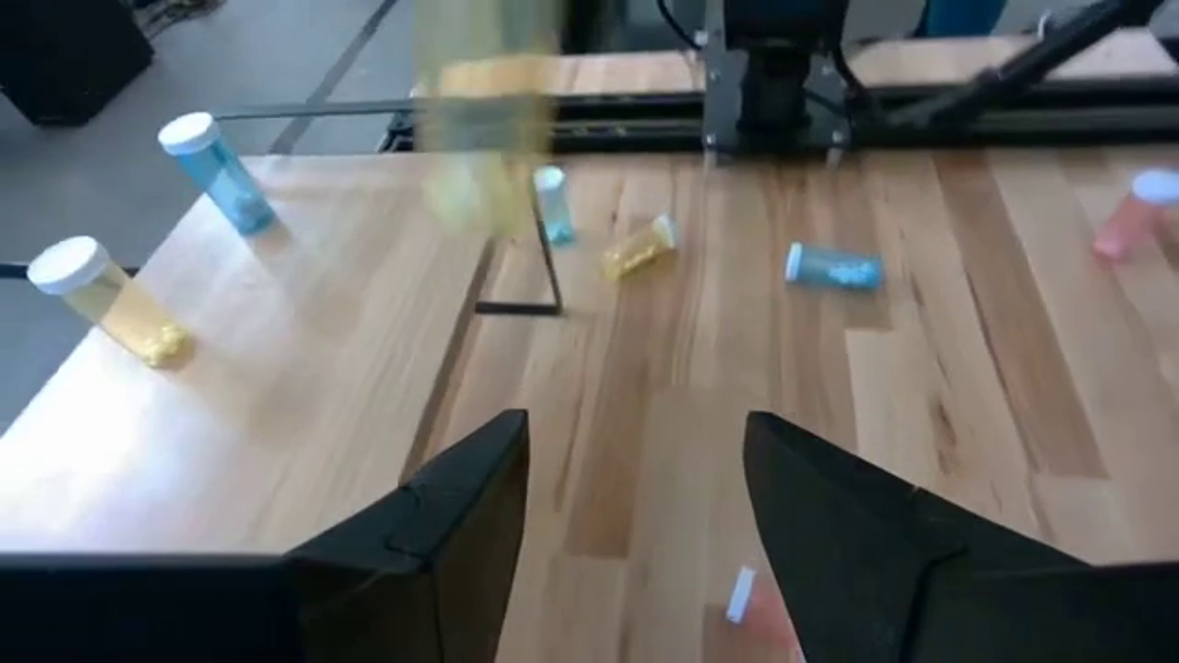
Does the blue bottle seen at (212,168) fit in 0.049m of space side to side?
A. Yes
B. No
A
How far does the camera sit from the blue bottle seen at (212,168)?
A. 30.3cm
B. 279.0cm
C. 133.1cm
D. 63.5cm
A
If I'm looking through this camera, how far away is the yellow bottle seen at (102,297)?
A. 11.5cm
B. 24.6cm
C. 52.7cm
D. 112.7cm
B
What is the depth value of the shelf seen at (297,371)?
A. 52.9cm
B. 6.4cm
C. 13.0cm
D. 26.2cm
D
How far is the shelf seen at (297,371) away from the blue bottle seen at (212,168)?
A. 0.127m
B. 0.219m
A
